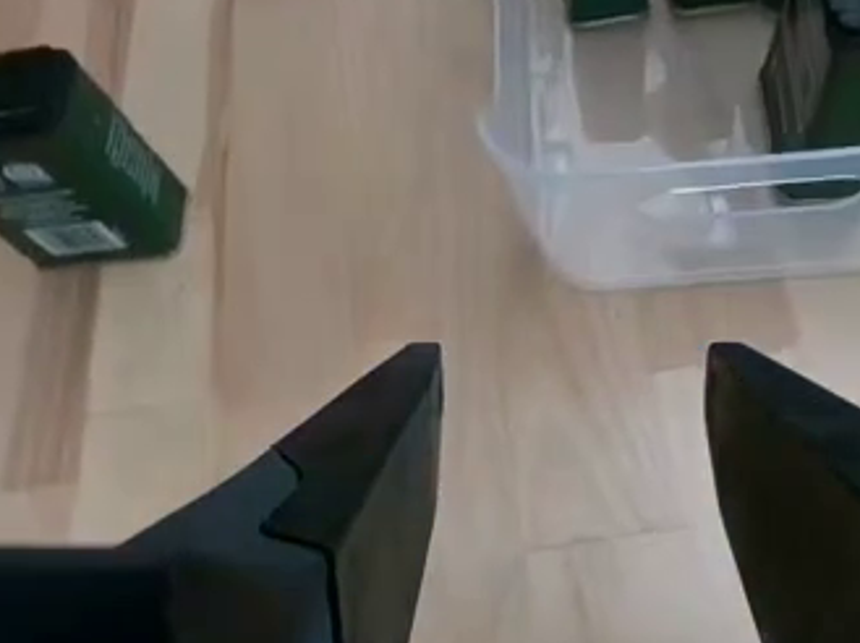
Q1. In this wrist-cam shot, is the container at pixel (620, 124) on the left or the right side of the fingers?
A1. Right, that's it.

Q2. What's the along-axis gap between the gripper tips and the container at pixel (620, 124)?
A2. I'd say 20.6 cm.

